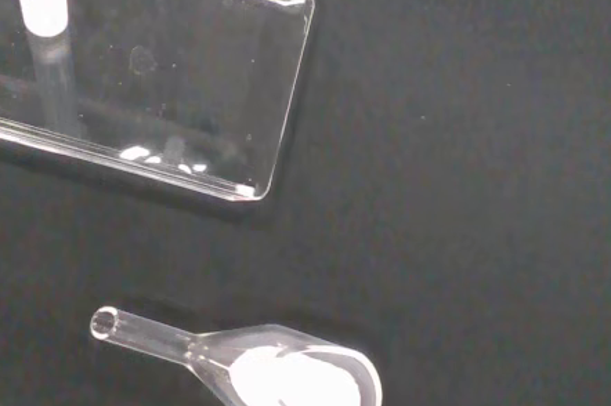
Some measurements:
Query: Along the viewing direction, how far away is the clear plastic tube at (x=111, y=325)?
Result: 303 mm
